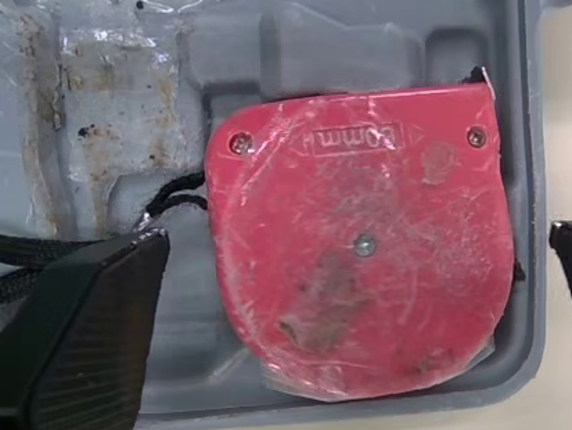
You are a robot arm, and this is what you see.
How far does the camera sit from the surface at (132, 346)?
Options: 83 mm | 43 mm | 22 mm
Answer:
83 mm
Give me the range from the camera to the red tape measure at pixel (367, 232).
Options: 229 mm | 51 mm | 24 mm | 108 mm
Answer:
108 mm
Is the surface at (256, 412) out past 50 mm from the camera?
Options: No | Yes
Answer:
Yes
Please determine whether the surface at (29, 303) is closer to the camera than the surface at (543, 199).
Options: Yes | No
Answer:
Yes
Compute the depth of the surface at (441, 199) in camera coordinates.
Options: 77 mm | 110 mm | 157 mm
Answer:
110 mm
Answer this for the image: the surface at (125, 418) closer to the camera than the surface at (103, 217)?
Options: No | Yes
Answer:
Yes
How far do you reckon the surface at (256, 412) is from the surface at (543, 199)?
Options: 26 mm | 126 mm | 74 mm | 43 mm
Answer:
74 mm
